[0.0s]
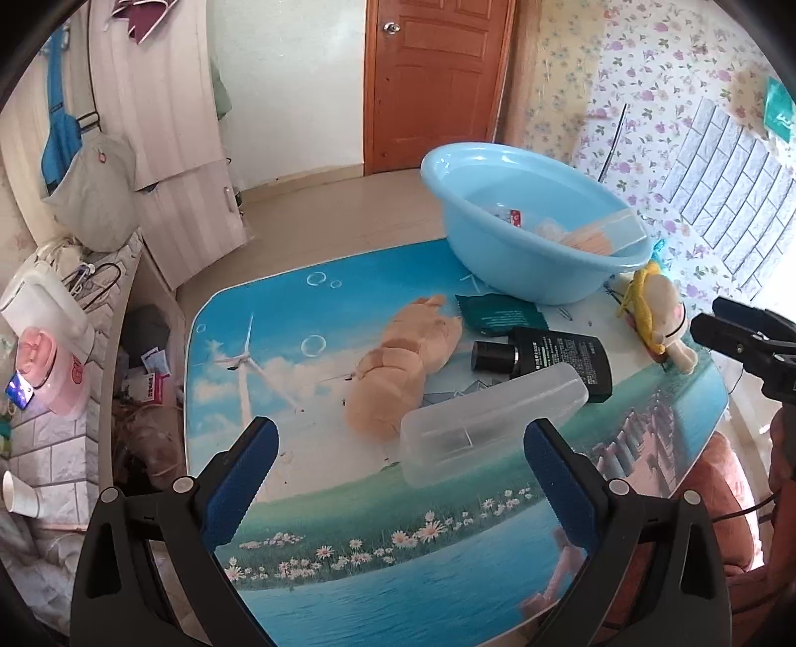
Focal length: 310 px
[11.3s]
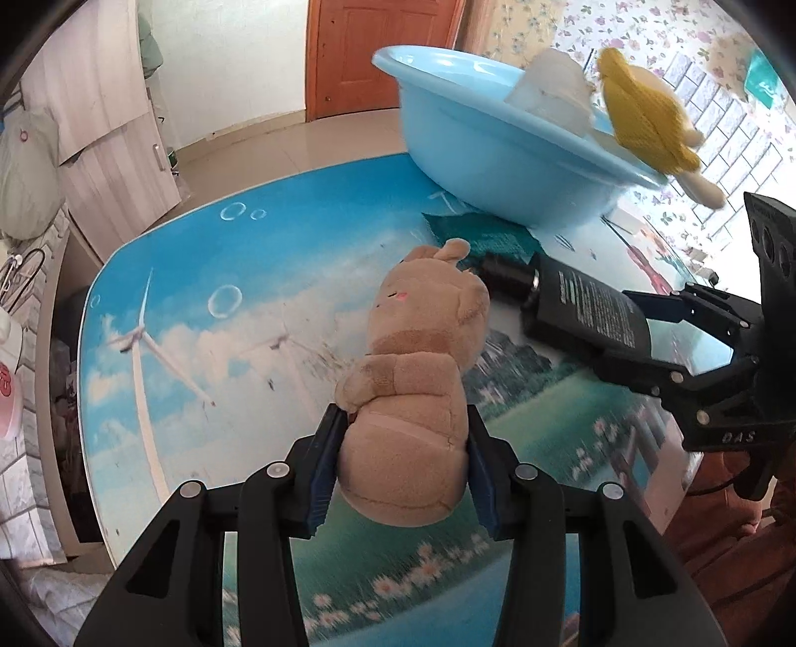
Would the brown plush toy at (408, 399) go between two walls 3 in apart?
Yes.

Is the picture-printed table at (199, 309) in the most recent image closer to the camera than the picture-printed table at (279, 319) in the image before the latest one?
Yes.

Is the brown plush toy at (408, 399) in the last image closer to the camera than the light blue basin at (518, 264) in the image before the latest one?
Yes.

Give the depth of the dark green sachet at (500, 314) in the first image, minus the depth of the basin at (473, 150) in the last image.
4.1 in.

